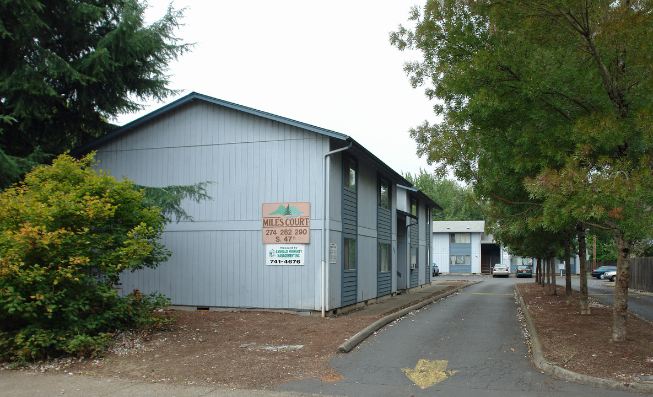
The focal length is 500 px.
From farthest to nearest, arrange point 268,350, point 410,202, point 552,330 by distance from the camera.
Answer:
point 410,202 > point 552,330 > point 268,350

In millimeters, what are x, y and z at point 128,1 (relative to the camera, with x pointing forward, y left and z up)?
(14539, 5796, 5772)

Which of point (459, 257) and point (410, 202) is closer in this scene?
point (410, 202)

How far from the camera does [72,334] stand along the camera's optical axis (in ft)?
29.7

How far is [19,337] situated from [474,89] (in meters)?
9.26

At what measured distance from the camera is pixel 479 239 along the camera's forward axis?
2253 inches

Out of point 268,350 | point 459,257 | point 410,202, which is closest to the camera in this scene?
point 268,350

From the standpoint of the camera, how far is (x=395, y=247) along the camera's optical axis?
2294 cm

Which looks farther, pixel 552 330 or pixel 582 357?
pixel 552 330

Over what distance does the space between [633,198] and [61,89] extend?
1511 cm

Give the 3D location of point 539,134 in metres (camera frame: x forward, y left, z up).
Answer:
(9.09, -3.90, 1.17)

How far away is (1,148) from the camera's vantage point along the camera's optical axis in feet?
45.3

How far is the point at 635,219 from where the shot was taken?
7500 millimetres

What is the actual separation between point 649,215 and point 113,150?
1528 cm

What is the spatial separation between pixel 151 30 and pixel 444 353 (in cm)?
1254

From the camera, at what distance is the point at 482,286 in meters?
34.5

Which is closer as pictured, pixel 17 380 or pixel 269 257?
pixel 17 380

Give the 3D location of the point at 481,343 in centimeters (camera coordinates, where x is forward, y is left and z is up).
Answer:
(1061, -332, -310)

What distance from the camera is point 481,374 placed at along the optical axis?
26.4ft

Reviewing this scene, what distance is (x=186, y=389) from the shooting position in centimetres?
734

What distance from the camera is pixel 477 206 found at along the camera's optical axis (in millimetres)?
11547

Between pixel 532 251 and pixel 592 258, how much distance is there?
43802 millimetres

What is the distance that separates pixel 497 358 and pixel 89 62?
1287 centimetres
